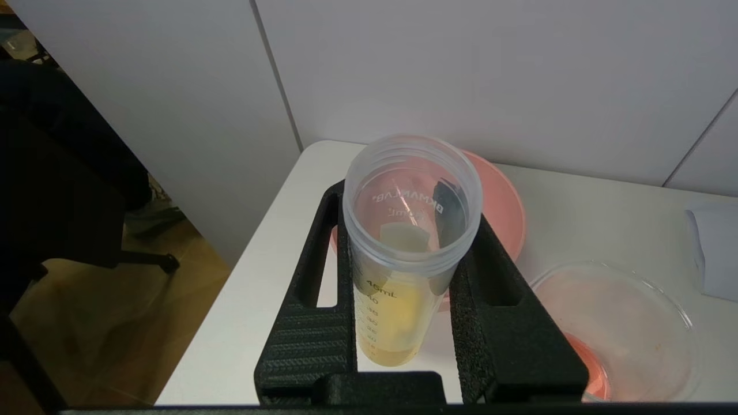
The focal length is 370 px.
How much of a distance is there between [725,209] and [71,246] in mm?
1073

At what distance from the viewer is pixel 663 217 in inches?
13.48

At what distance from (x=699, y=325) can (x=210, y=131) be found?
58.0cm

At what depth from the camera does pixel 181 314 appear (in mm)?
1205

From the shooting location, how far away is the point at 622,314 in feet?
0.747

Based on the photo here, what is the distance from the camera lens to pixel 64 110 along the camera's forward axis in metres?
0.861

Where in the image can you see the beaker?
(617,328)

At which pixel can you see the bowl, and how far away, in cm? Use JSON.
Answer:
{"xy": [501, 201], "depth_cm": 30.1}

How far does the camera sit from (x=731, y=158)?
324mm

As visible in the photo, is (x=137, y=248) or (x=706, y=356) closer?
(x=706, y=356)

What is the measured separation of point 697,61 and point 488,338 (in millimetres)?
331

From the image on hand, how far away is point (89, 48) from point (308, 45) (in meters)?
0.325

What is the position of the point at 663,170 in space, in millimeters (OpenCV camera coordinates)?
(287, -33, 355)

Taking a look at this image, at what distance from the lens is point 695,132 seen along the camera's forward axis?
31.6cm

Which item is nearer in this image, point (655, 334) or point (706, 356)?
point (655, 334)

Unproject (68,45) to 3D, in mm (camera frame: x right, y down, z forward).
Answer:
(-391, -210, 485)

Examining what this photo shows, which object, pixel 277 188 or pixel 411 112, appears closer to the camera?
pixel 411 112

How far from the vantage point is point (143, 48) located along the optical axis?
0.440 m

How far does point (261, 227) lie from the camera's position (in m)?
0.395
